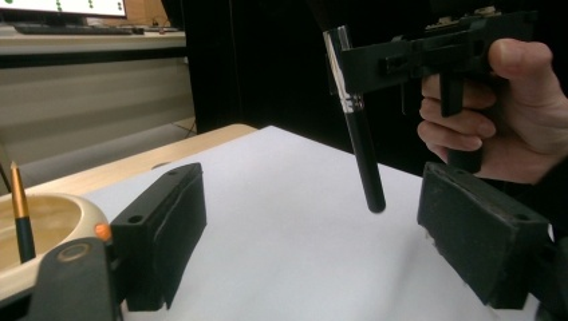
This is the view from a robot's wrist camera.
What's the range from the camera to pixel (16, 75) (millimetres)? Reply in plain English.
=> From the lens, pixel (16, 75) is about 1114mm away.
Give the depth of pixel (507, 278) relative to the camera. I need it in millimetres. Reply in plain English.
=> Pixel (507, 278) has a depth from the camera of 65mm.
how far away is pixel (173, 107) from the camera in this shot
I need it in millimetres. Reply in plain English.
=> The picture puts pixel (173, 107) at a depth of 1735mm.
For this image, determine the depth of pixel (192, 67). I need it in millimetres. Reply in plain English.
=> Seen from the camera, pixel (192, 67) lies at a depth of 1311mm.
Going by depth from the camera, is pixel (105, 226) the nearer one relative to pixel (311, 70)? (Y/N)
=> Y.
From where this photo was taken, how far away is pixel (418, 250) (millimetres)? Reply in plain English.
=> Looking through the camera, pixel (418, 250) is about 324mm away.
